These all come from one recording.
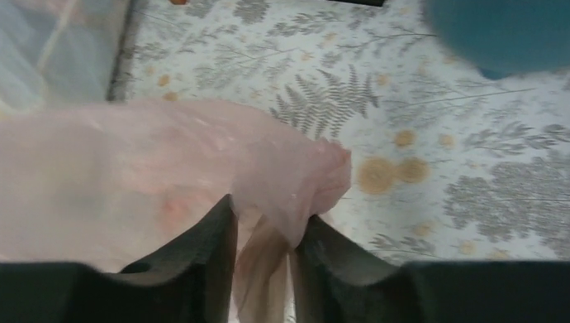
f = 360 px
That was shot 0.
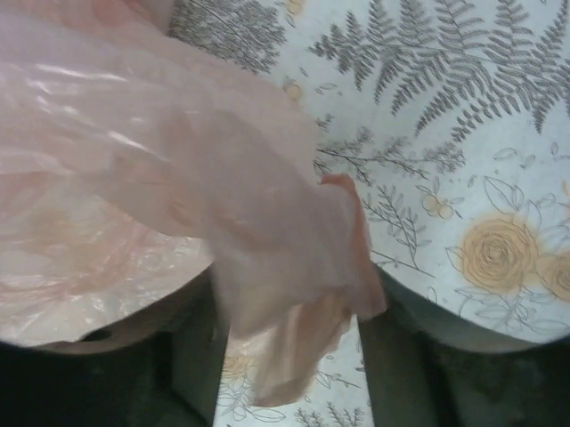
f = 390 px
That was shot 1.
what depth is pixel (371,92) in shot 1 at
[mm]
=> 228 mm
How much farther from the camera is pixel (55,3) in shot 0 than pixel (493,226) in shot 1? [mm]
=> 218 mm
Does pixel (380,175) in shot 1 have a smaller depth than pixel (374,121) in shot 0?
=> yes
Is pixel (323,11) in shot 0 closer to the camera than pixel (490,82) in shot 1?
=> no
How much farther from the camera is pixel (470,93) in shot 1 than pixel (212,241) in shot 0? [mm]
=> 126 mm
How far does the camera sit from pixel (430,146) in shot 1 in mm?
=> 221 mm
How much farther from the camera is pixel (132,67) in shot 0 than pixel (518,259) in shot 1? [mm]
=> 380 mm
